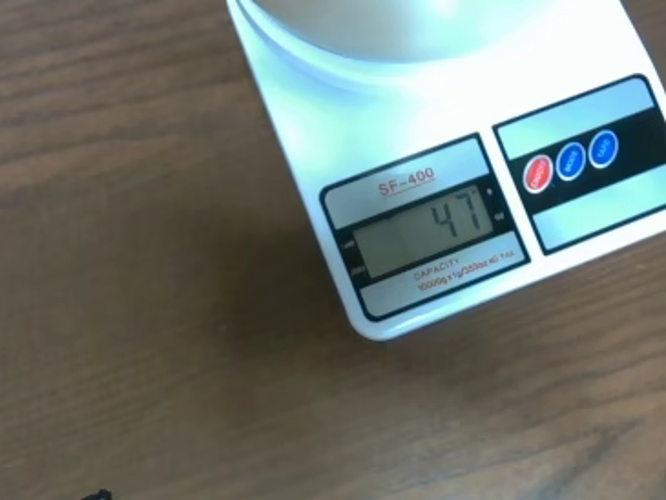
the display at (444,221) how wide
0.020 m.

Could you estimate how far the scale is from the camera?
0.232 m.

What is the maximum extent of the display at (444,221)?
0.050 m.

